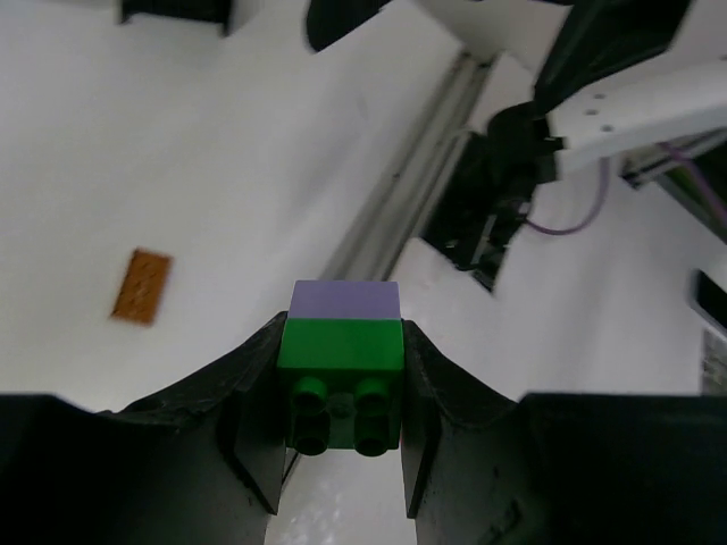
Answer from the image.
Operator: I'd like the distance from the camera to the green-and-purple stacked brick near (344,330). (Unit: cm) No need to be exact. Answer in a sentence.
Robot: It's about 12 centimeters away.
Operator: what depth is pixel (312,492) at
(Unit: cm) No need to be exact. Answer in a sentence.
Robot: It's about 39 centimeters away.
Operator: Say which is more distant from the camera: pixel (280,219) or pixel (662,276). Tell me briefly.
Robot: Pixel (662,276), by depth.
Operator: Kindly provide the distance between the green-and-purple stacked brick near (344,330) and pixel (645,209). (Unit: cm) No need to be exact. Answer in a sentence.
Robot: It's about 81 centimeters.
